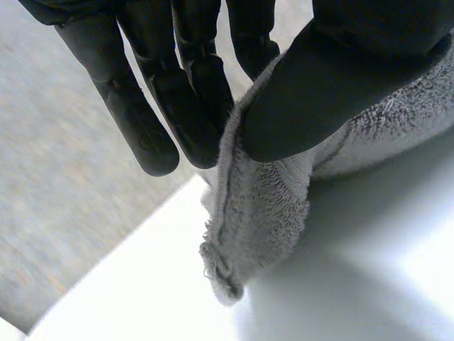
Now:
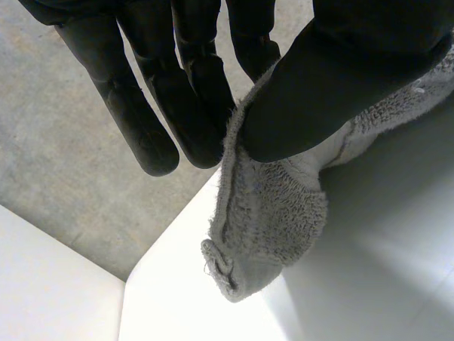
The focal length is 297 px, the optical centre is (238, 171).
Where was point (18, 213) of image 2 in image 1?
out of view
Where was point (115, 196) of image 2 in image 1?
[34, 226]
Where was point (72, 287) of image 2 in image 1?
out of view
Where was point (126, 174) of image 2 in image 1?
[52, 202]
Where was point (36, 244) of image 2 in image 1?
out of view
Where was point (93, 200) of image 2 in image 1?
[4, 229]
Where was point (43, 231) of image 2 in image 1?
out of view
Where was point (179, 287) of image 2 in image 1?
out of view
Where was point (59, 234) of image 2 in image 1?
out of view
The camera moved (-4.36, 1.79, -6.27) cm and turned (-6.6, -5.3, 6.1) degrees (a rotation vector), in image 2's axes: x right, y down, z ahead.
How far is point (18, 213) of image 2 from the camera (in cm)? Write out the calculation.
In image 1: out of view, so can't triangulate
Depth by eye ≈ 57.8 cm
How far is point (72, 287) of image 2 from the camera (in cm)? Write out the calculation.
In image 1: out of view, so can't triangulate
Depth by eye ≈ 50.5 cm
